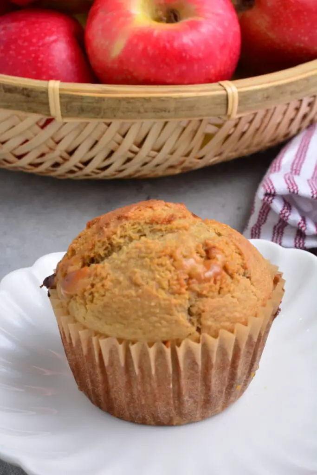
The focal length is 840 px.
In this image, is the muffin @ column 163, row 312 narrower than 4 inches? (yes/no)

yes

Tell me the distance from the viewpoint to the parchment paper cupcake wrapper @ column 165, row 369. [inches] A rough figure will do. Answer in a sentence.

The parchment paper cupcake wrapper @ column 165, row 369 sits about 11 inches away.

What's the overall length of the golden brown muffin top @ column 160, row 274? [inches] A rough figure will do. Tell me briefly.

Roughly 3 inches at its longest.

